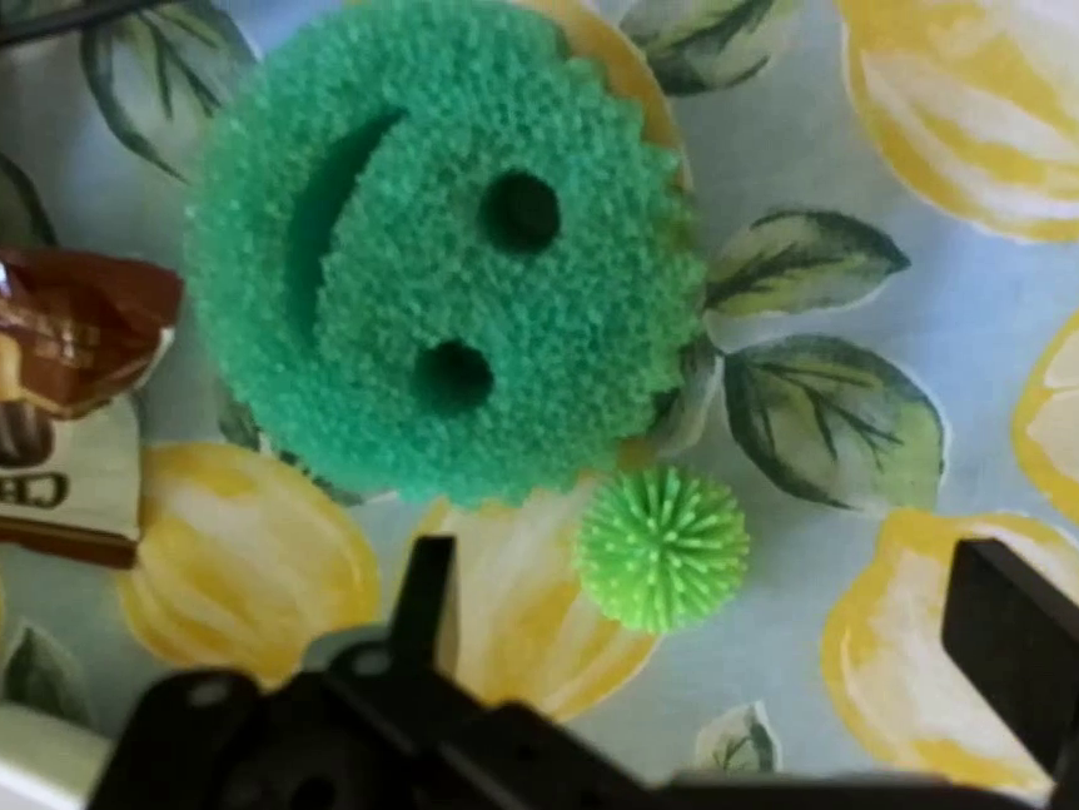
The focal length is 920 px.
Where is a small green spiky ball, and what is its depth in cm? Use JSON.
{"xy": [664, 548], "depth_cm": 19.6}
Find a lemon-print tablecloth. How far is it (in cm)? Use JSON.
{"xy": [970, 338], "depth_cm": 20.0}
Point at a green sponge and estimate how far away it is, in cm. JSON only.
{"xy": [413, 269], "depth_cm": 17.1}
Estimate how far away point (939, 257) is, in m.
0.196
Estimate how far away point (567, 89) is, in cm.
15.6
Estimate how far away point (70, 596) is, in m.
0.251
